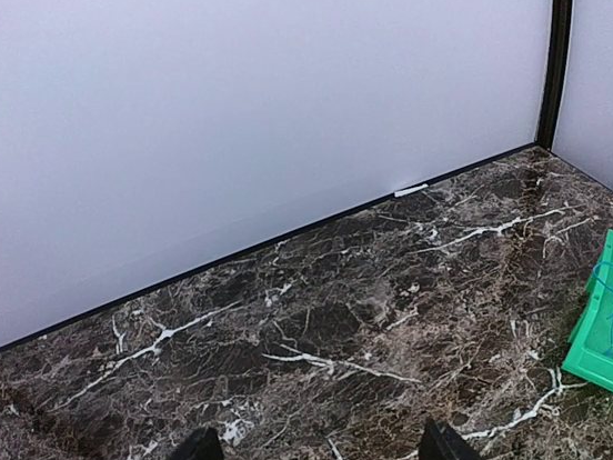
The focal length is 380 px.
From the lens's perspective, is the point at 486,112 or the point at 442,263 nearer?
the point at 442,263

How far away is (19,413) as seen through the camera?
0.357 m

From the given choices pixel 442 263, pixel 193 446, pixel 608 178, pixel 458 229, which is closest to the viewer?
pixel 193 446

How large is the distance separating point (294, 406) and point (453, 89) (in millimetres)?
522

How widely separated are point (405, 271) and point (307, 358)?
16.9 cm

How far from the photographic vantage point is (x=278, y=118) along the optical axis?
0.479m

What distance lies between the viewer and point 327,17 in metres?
0.427

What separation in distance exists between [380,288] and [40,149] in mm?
445

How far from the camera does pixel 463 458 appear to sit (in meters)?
0.067

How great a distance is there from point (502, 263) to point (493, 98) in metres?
0.335

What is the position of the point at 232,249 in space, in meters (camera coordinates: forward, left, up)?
(0.559, 0.110, -0.029)

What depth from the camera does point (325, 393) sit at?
0.355 meters

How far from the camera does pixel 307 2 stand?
408 millimetres

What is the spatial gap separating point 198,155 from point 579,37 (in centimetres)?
72.1

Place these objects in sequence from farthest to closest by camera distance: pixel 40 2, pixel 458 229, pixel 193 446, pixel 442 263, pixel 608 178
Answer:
pixel 608 178, pixel 458 229, pixel 442 263, pixel 40 2, pixel 193 446

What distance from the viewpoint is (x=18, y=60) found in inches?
12.04

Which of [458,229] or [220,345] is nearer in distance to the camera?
[220,345]

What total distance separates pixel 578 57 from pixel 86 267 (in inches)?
36.61

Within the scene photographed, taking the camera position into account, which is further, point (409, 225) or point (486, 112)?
point (486, 112)

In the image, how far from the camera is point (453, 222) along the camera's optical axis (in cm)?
52.6

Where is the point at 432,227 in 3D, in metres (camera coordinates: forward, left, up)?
(0.524, -0.180, 0.005)

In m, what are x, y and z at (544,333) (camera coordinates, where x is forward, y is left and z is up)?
(0.359, -0.267, -0.115)

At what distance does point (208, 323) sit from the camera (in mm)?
446
